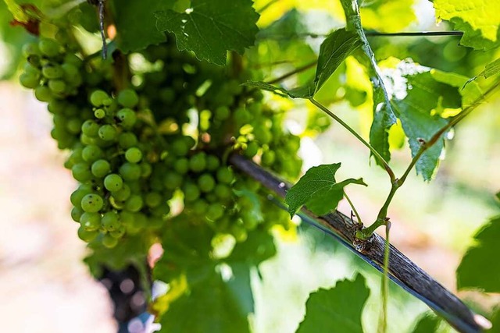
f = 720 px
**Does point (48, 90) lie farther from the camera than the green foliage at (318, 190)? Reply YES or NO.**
YES

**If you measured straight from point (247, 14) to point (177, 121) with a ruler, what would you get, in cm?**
About 11.1 cm apart.

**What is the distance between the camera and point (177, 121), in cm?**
52.2 cm from the camera.

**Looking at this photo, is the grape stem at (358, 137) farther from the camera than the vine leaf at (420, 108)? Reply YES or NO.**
NO

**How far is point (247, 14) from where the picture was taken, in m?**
0.445 m or so.

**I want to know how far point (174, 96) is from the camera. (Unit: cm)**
The camera is 51.6 cm from point (174, 96).

